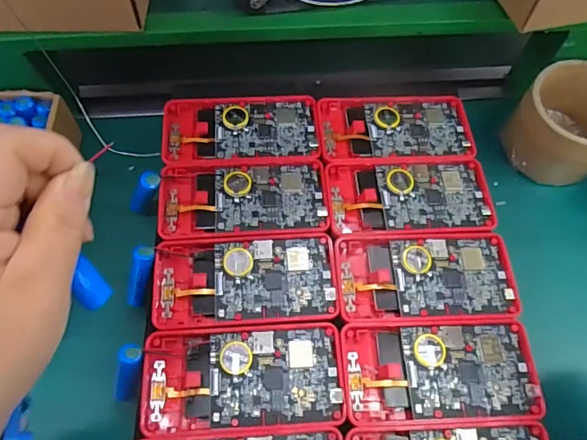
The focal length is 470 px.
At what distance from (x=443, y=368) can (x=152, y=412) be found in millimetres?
184

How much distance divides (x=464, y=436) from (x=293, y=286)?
13.8cm

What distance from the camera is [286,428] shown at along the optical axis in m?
0.28

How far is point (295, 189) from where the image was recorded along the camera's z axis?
0.35 m

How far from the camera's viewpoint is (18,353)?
0.17m

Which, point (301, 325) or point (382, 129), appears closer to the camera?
point (301, 325)

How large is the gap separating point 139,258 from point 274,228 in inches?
3.75

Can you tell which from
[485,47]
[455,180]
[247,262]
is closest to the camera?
[247,262]

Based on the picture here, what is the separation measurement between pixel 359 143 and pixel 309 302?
13.7cm

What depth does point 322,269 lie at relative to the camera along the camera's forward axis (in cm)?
32.6

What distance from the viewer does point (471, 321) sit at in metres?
0.31

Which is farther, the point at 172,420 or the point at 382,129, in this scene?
the point at 382,129

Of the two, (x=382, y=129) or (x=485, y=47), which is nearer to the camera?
(x=382, y=129)

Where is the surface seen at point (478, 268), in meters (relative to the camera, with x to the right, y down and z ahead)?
(0.131, 0.034, 0.333)

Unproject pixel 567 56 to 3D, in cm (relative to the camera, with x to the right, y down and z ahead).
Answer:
(22.5, -13.4, 38.6)

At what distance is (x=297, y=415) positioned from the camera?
0.28 metres

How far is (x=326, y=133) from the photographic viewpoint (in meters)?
0.37

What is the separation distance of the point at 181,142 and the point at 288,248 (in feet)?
0.41

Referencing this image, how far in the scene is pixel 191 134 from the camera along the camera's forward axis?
375mm

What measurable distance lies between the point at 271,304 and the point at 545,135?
0.842 ft

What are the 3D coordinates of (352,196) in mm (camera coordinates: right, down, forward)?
(44, -18, 356)

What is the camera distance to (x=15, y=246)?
174 millimetres

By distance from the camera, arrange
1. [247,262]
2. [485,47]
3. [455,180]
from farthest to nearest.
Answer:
1. [485,47]
2. [455,180]
3. [247,262]
